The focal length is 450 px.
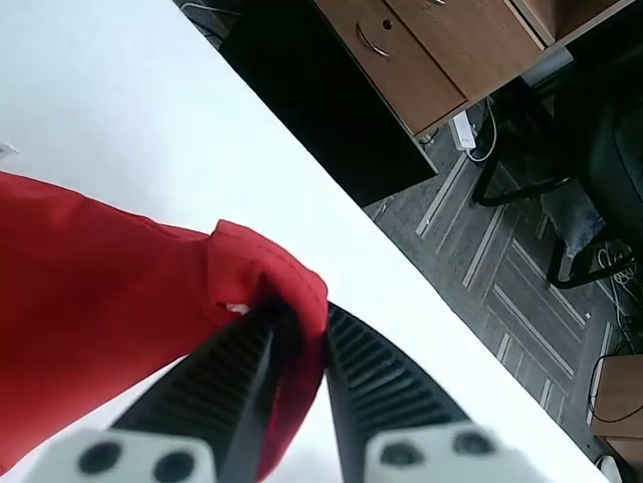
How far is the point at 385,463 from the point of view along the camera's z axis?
0.234ft

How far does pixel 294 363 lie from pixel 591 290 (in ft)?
6.618

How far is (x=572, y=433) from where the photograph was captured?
1.509m

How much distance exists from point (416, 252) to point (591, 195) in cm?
55.5

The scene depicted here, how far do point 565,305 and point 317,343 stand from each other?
182.6 centimetres

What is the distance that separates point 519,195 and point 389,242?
126.5 centimetres

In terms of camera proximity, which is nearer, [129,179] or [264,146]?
[129,179]

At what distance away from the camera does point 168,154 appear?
0.286 metres

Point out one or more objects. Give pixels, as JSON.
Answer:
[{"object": "red shirt", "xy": [91, 292]}]

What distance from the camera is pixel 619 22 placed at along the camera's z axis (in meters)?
1.481

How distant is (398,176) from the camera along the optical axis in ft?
3.404

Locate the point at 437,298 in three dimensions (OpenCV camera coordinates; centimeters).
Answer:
(8.6, 4.6, 37.1)

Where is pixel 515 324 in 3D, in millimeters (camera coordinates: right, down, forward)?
(616, 277, 1523)

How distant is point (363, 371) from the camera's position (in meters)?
0.099

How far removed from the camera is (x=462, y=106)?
1.106 meters

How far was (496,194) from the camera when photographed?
1.682 meters

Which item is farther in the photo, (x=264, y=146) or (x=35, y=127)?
(x=264, y=146)

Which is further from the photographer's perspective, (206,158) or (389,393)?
(206,158)
